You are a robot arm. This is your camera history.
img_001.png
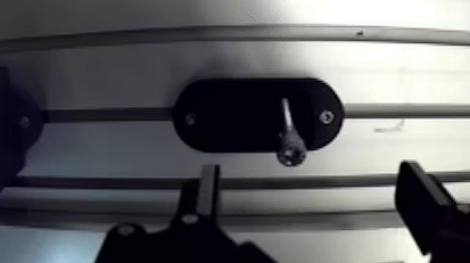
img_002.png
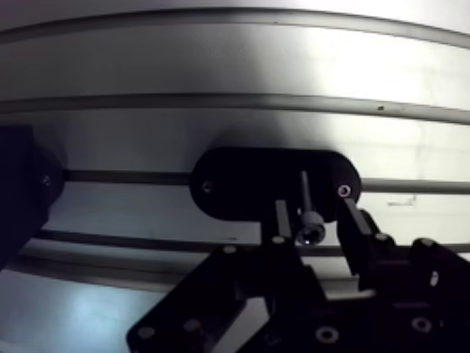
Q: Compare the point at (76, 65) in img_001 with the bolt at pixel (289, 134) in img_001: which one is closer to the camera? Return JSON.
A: {"estimate": "bolt at pixel (289, 134) in img_001"}
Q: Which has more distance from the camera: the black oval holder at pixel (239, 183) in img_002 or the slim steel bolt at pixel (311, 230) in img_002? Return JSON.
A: {"estimate": "black oval holder"}
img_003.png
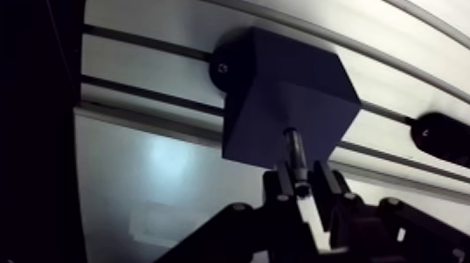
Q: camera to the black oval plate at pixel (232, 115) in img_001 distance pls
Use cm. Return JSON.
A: {"estimate_cm": 26.0}
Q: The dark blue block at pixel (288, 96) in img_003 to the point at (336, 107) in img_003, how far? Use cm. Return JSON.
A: {"estimate_cm": 3.3}
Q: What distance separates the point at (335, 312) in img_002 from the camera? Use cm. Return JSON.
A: {"estimate_cm": 9.1}
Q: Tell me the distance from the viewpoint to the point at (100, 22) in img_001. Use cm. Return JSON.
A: {"estimate_cm": 25.4}
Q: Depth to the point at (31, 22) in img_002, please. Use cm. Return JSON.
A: {"estimate_cm": 19.3}
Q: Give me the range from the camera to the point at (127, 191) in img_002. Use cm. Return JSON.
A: {"estimate_cm": 23.2}
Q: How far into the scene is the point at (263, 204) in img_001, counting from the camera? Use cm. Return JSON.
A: {"estimate_cm": 29.6}
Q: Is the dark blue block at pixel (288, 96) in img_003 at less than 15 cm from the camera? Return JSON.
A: {"estimate": false}
